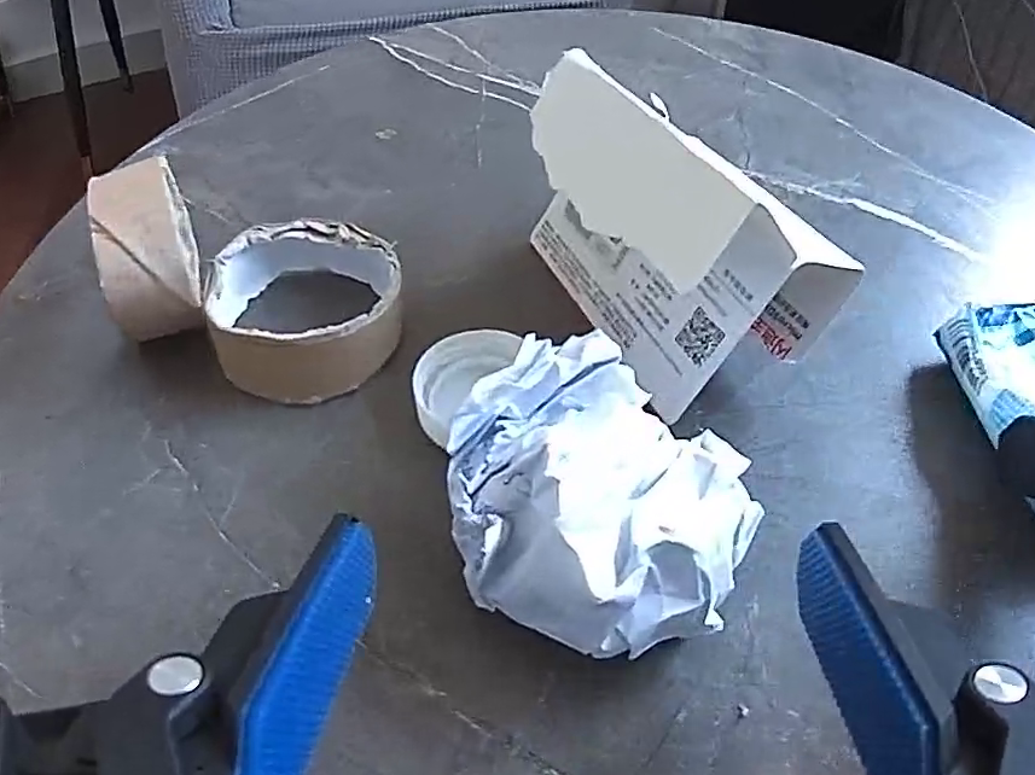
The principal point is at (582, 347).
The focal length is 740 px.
in camera coordinates (x right, y down, z forward), what is the position of the packet? use millimetres.
(116, 6, 170)

Suppose the camera sits at the origin with axes x right, y down, z forward. Where, in millimetres, is the crumpled white paper ball?
(1, 25, 118)

